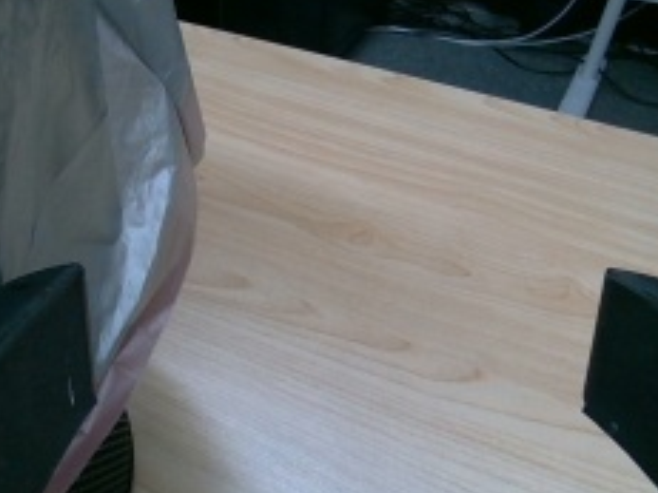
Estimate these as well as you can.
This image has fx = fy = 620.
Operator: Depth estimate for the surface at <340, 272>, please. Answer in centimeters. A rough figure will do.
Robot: 32 centimeters
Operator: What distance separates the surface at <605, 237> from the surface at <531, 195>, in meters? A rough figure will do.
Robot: 0.05 meters
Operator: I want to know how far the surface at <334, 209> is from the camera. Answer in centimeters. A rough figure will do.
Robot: 35 centimeters
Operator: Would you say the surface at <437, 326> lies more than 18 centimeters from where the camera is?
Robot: yep
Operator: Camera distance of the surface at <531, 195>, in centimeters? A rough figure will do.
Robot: 37 centimeters
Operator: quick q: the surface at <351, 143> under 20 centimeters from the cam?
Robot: nope
